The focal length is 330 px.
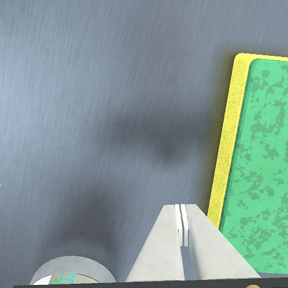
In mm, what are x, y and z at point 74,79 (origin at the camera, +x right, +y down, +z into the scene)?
(-36, -33, 173)

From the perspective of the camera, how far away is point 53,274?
0.197 m

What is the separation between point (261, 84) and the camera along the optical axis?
140 mm

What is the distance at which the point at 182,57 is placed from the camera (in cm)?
16.9

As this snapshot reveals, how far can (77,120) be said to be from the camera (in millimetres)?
181

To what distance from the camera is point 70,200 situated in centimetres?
19.8

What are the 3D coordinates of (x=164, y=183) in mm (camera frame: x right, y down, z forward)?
(12, 23, 193)

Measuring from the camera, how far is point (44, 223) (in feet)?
0.667

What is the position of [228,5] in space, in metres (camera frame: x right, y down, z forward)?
(0.041, -0.067, 0.160)

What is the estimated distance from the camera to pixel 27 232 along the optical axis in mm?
205

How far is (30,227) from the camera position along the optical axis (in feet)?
0.669

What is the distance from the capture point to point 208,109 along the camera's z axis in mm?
178
